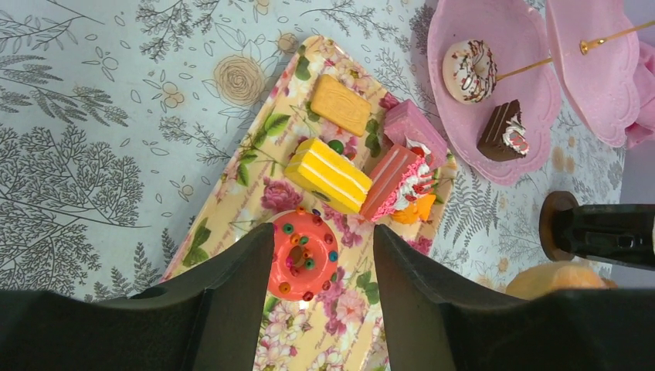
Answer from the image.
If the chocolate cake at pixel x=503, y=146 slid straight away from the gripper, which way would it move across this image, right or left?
right
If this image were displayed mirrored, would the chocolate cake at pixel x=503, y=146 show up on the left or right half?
left
